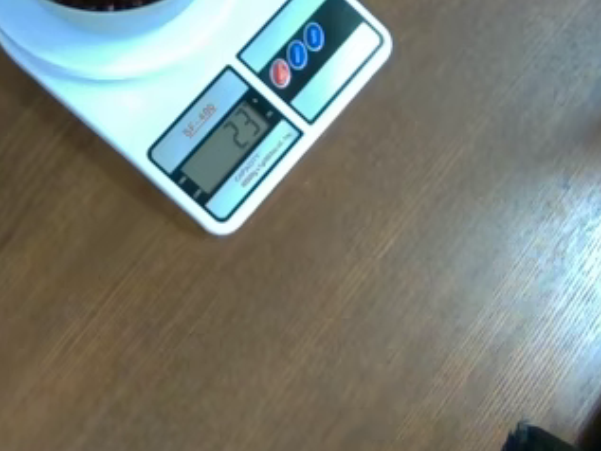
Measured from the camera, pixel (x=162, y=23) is 298 millimeters away.
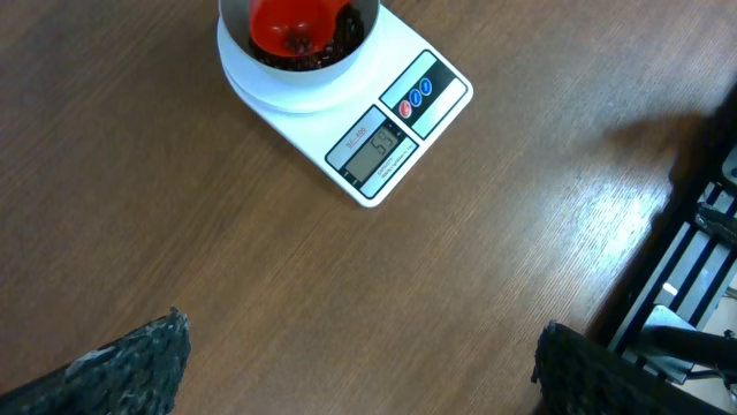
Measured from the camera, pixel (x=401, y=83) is 338 millimeters away.
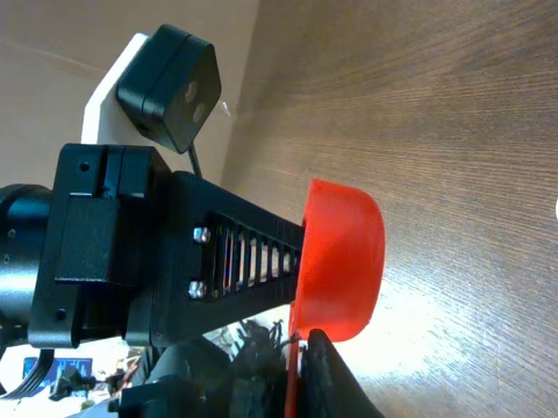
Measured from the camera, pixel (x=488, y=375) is 208 millimeters away.
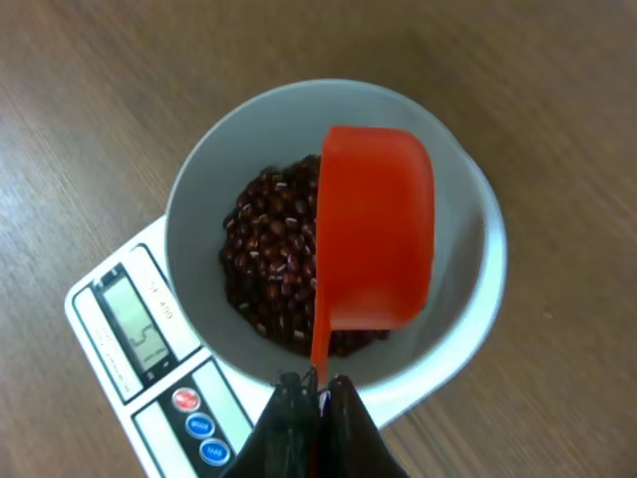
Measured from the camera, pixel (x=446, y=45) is 266 millimeters away.
